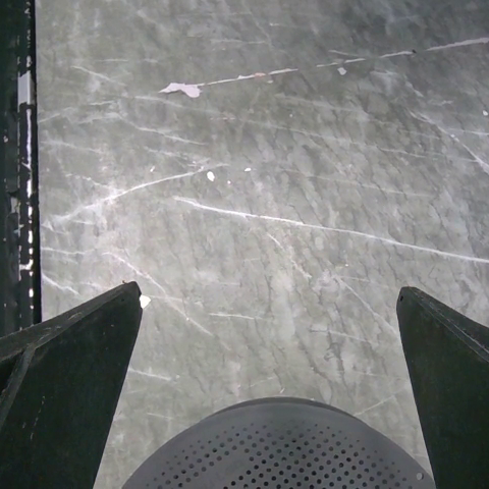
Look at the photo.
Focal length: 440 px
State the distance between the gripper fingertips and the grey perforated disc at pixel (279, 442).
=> around 11.4 centimetres
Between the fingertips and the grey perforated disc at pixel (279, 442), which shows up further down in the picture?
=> the grey perforated disc at pixel (279, 442)
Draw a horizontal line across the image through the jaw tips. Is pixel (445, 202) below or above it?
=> above
